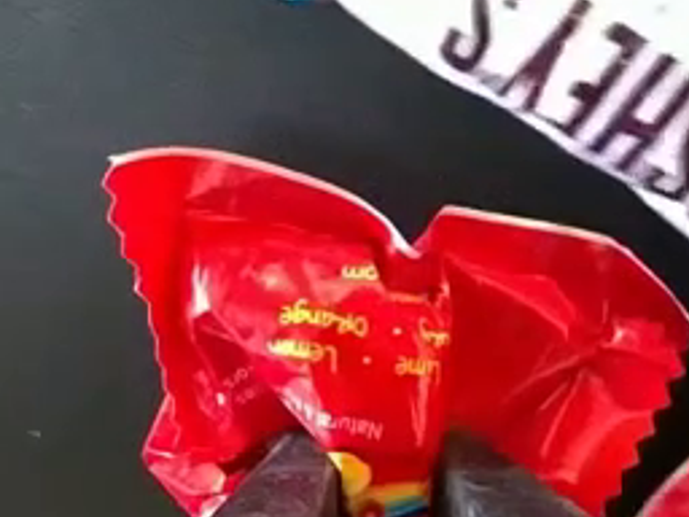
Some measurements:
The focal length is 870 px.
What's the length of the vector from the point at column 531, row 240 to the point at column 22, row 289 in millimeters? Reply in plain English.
Around 67 millimetres, point to point.
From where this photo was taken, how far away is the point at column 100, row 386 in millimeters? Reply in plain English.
Its depth is about 119 millimetres.
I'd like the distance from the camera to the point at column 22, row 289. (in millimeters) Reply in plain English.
It's about 117 millimetres away.
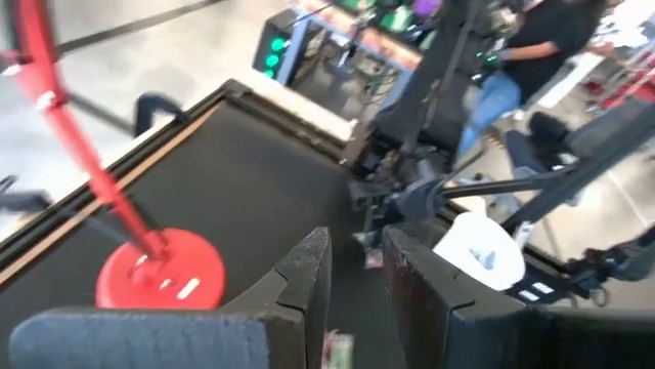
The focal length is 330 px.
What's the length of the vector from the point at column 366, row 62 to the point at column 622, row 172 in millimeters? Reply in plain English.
Around 4056 millimetres, point to point.
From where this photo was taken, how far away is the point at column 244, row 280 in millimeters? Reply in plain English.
Its depth is about 488 millimetres.
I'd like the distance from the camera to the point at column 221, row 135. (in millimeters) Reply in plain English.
It's about 673 millimetres away.
